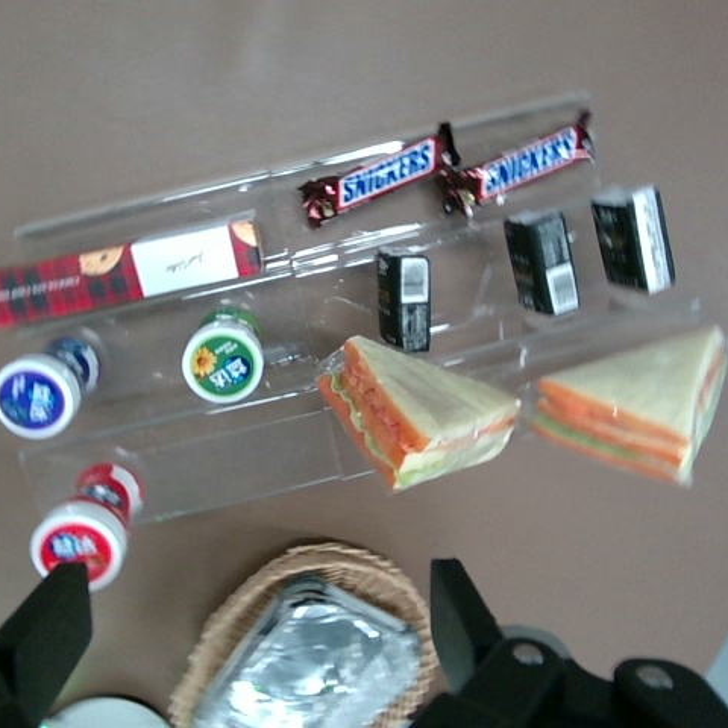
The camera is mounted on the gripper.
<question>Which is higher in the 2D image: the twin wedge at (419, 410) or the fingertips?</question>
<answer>The twin wedge at (419, 410).</answer>
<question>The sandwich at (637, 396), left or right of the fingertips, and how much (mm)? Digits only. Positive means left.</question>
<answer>-220</answer>
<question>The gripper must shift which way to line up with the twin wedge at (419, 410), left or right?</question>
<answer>right</answer>
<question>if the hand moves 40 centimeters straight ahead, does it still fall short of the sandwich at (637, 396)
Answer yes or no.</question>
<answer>No.</answer>
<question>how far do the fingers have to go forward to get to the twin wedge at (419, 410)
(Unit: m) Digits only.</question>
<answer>0.189</answer>
